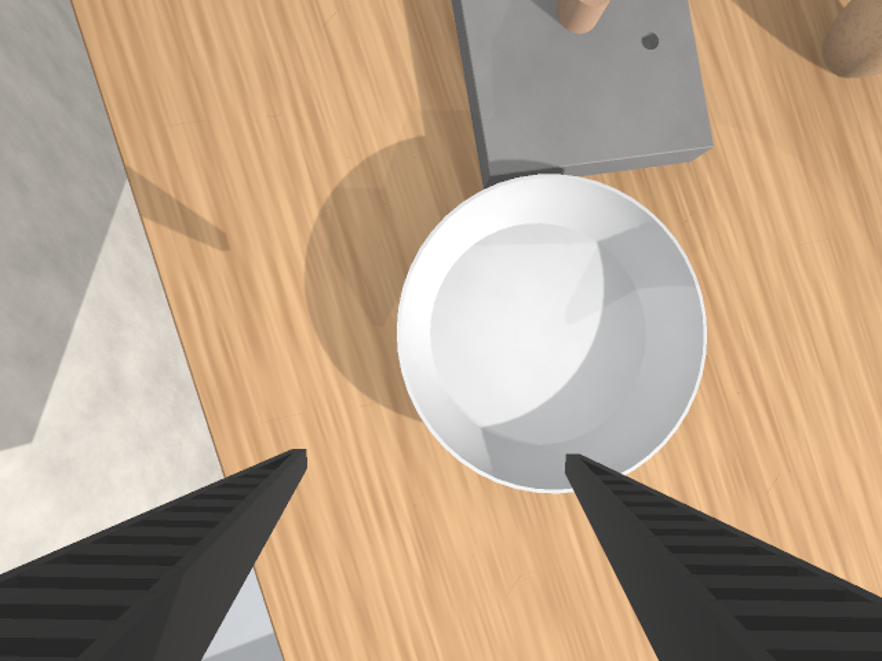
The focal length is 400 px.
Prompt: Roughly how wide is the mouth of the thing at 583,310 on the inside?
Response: Roughly 14.3 centimeters

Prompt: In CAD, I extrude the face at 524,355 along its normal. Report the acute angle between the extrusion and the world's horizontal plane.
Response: Roughly 90°

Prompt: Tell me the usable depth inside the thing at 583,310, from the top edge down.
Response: Roughly 2.3 centimeters

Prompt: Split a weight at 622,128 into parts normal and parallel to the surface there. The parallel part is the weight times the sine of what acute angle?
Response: Roughly 0°

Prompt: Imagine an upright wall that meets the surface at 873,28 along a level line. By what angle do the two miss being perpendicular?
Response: Roughly 87°

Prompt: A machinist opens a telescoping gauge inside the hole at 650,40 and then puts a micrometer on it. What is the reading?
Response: Roughly 0.9 centimeters

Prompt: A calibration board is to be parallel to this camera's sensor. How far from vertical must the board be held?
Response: Roughly 85°

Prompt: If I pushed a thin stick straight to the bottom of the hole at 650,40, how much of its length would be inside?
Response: Roughly 0.5 centimeters

